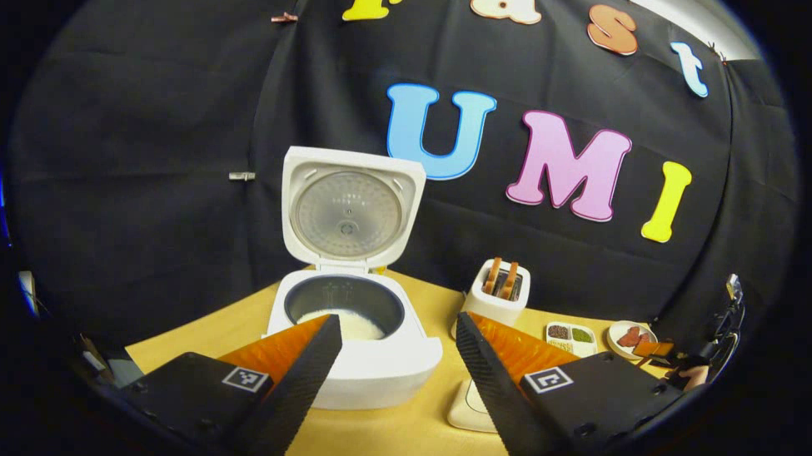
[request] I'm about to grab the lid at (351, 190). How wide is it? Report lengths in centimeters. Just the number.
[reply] 22.7
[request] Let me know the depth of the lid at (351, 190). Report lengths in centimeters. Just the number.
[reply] 43.0
